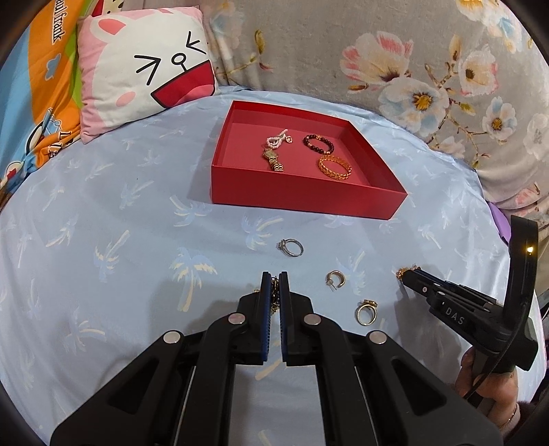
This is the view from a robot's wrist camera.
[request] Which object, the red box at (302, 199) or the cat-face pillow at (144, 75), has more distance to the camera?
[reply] the cat-face pillow
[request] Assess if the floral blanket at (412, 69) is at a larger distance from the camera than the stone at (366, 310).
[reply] yes
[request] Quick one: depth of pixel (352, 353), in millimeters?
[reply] 62 mm
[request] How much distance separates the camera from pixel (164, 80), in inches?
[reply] 12.8 in
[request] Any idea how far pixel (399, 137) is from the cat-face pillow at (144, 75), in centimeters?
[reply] 62.5 cm
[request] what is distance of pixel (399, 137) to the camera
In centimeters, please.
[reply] 46.3 cm
